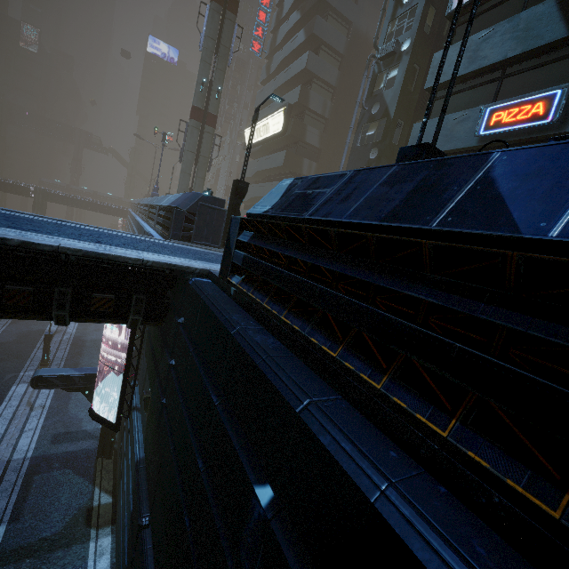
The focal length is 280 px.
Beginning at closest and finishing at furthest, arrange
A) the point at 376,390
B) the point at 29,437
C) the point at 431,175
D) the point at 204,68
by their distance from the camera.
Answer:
the point at 376,390, the point at 431,175, the point at 29,437, the point at 204,68

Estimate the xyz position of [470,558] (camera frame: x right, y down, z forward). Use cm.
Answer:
(79, 117, 121)

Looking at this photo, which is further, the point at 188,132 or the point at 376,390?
the point at 188,132

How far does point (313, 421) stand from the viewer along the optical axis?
6.56ft

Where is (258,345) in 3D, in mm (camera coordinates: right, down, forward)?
(-275, 639, 2986)

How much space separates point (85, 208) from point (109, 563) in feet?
177

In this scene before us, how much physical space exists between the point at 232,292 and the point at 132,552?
733 cm

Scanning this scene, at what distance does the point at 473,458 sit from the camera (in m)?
1.49

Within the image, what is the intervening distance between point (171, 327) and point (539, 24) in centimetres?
1489

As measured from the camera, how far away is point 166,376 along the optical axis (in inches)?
243

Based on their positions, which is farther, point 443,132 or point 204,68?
point 204,68

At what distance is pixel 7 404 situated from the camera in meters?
16.7

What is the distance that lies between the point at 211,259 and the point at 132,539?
7.40m

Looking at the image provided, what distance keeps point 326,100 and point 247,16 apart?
35701 millimetres

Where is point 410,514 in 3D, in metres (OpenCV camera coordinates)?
(0.61, 1.12, 1.38)

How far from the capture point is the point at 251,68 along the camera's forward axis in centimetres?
4984

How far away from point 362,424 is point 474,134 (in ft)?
41.5

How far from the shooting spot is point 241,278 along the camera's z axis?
181 inches

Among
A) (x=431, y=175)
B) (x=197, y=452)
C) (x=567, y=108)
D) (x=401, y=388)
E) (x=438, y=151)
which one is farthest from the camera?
(x=567, y=108)

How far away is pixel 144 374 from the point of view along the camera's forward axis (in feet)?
34.1

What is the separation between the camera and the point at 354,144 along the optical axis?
18688mm

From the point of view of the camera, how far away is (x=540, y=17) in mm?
9430
